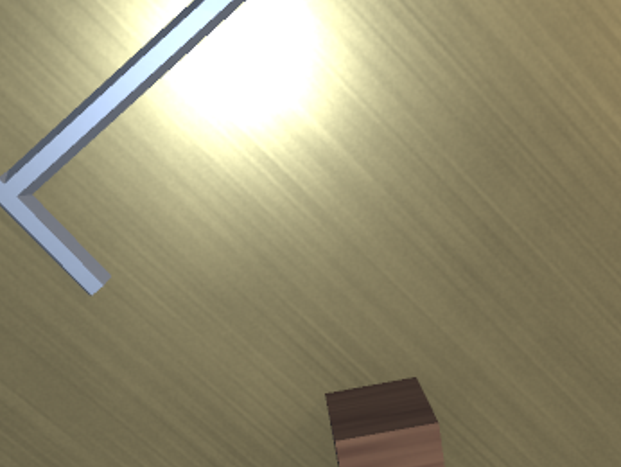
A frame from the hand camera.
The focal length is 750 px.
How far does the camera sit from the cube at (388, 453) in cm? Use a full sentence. The cube at (388, 453) has a depth from the camera of 13.1 cm.
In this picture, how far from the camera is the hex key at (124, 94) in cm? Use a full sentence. The depth of the hex key at (124, 94) is 12.5 cm.
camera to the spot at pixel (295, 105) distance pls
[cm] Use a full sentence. The spot at pixel (295, 105) has a depth from the camera of 13.2 cm.
